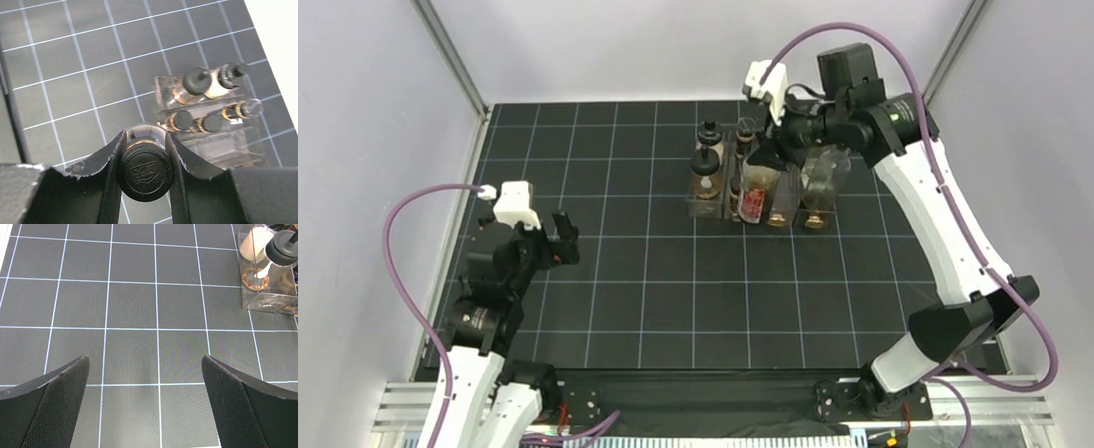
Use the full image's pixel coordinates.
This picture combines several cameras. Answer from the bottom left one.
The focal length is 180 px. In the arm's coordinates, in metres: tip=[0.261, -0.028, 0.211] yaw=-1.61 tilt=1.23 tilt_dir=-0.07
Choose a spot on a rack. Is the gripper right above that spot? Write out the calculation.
Rack: at (266, 298)
Where the gripper would land: (137, 383)
Offset right in the picture ≈ 0.250 m
Offset up in the picture ≈ 0.158 m
Picture right, in the arm's axes = (cos(yaw), sin(yaw)) = (cos(-1.61), sin(-1.61)) = (-0.039, -0.999)
Picture up, in the arm's axes = (-sin(yaw), cos(yaw)) = (0.999, -0.039)
Move = offset right · picture right + offset up · picture up = 0.250 · (-0.039, -0.999) + 0.158 · (0.999, -0.039) = (0.148, -0.256) m
New position = tip + move = (0.261, -0.028) + (0.148, -0.256) = (0.409, -0.284) m
Distance to move = √(0.148² + (-0.256)²) = 0.296 m
Lined up (within 0.02 m)? 0.296 ≥ 0.02, so no
